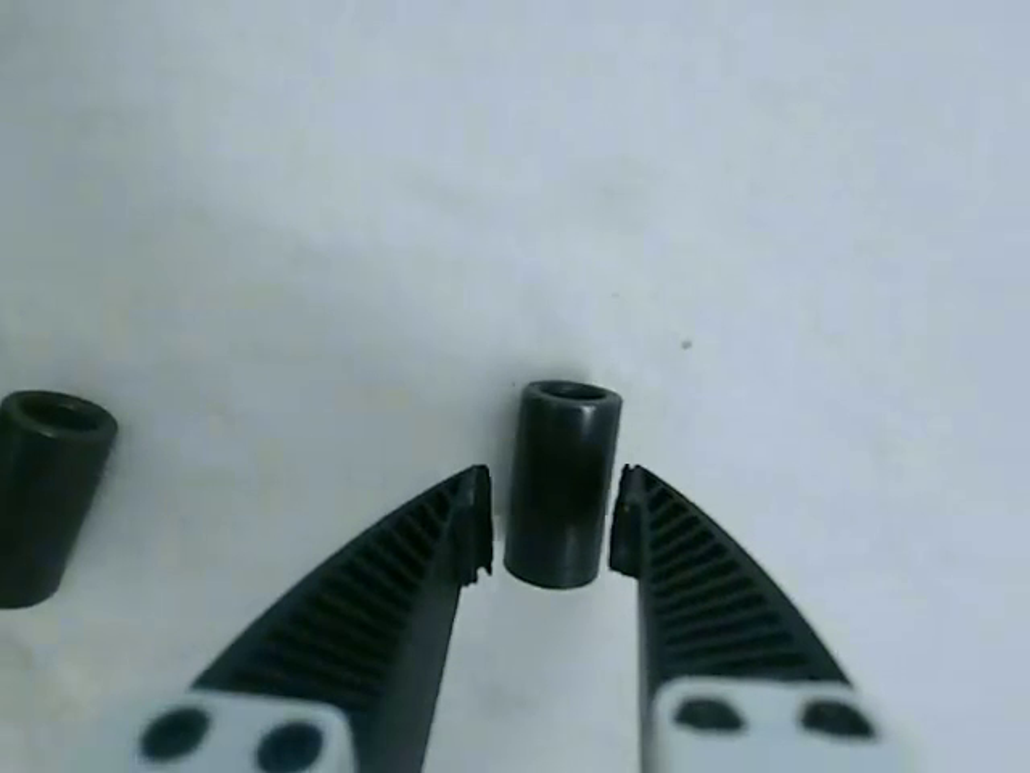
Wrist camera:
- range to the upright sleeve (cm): 12
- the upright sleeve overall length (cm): 4
